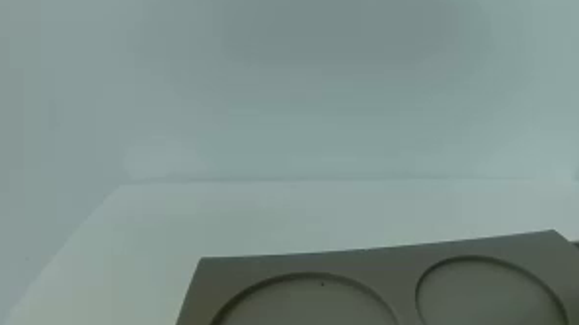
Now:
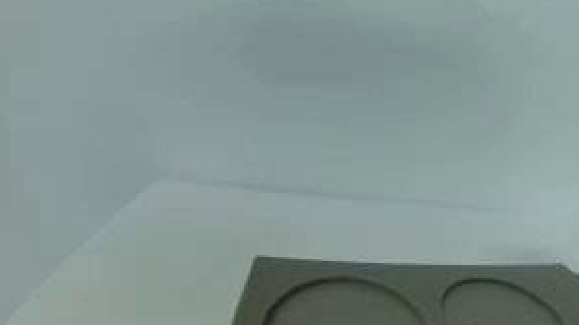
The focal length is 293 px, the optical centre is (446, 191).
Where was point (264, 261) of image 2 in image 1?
[211, 263]
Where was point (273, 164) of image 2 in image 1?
[240, 153]
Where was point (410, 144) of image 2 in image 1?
[383, 117]
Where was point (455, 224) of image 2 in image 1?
[439, 198]
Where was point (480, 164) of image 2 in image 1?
[461, 132]
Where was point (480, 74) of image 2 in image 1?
[453, 35]
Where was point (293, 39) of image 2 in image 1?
[245, 16]
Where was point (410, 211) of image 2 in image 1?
[390, 188]
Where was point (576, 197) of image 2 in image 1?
[565, 160]
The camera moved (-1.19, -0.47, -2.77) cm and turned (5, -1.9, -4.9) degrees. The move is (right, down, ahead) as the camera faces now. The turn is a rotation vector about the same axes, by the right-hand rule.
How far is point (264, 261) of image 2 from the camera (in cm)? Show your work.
Same point in image 1: (211, 263)
Lens distortion: too large to triangulate
Estimated depth ≈ 15.7 cm
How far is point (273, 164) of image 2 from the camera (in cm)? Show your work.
Same point in image 1: (240, 153)
Lens distortion: too large to triangulate
Estimated depth ≈ 38.0 cm
